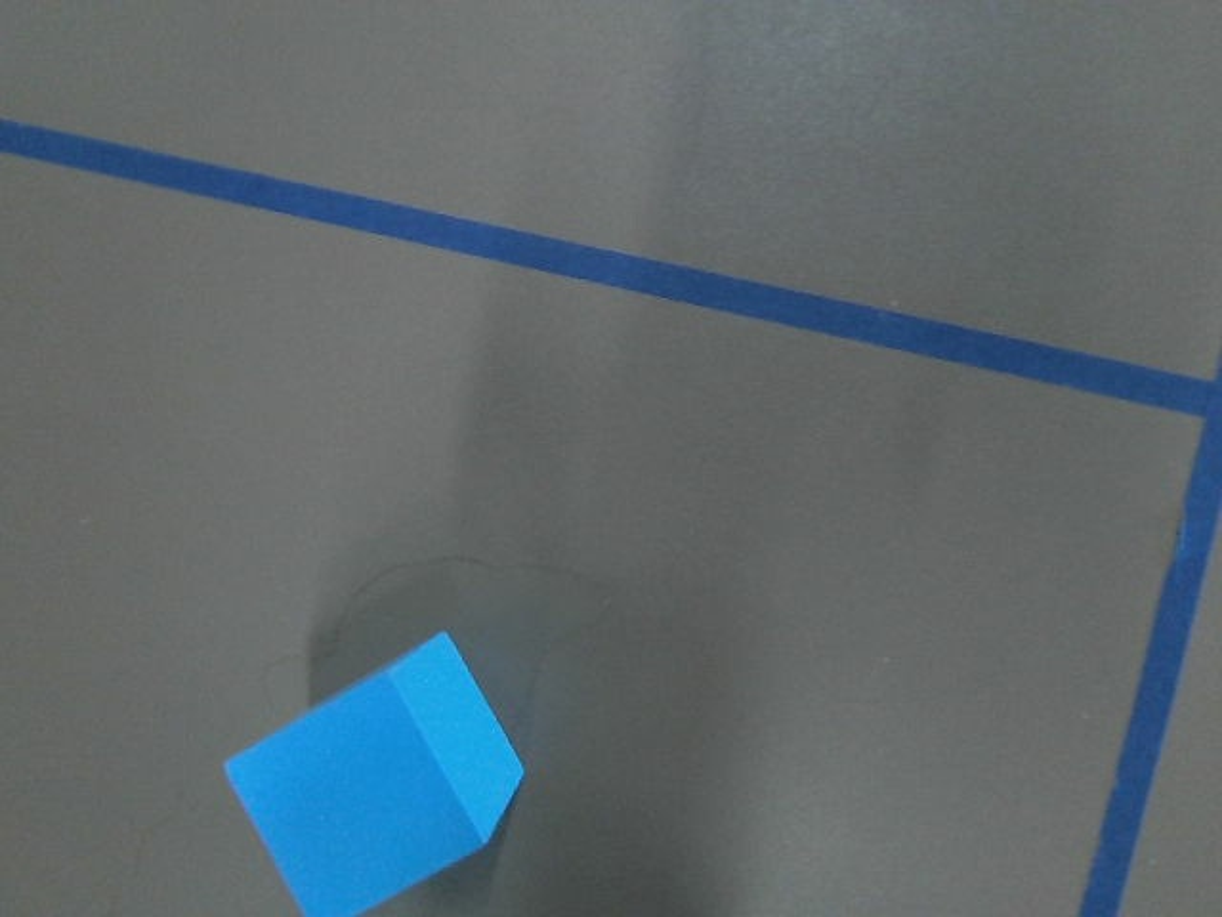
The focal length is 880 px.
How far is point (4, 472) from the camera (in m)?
0.28
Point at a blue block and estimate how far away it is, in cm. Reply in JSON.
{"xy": [392, 782], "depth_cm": 19.7}
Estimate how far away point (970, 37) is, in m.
0.24
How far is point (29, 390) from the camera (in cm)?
27.4
